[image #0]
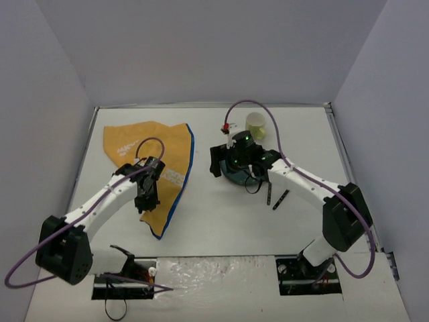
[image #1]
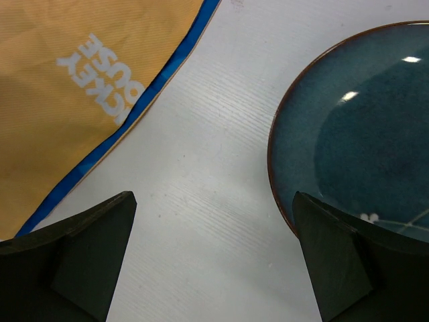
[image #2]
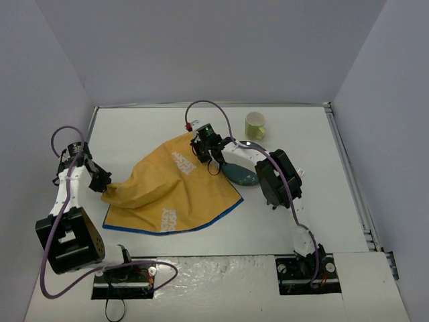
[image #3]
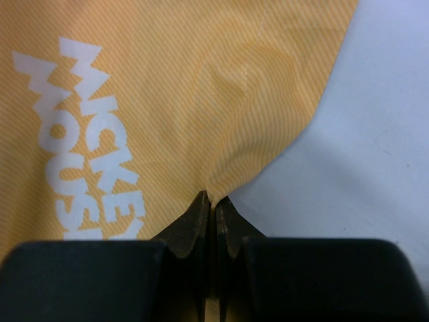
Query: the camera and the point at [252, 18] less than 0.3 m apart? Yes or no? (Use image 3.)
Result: Yes
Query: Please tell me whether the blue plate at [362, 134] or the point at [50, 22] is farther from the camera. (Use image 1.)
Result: The point at [50, 22] is the farther one.
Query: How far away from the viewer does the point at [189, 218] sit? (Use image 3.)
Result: 0.100 m, roughly.
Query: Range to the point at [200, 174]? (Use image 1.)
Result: 0.278 m or so.
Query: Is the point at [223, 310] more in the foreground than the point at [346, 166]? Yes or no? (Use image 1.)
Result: No
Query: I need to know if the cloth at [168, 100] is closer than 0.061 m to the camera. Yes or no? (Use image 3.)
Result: No
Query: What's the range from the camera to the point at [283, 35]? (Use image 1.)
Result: About 0.254 m.
